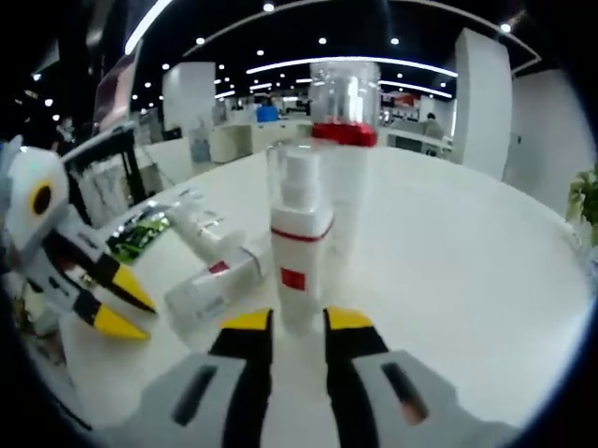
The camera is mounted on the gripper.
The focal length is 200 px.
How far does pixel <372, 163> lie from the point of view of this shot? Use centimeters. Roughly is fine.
Roughly 53 cm.

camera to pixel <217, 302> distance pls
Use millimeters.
Roughly 135 mm.

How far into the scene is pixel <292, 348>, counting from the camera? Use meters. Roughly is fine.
Roughly 0.12 m.

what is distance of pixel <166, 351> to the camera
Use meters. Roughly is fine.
Roughly 0.10 m.

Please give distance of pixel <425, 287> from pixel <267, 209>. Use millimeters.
Roughly 231 mm.

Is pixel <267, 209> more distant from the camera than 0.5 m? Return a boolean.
False

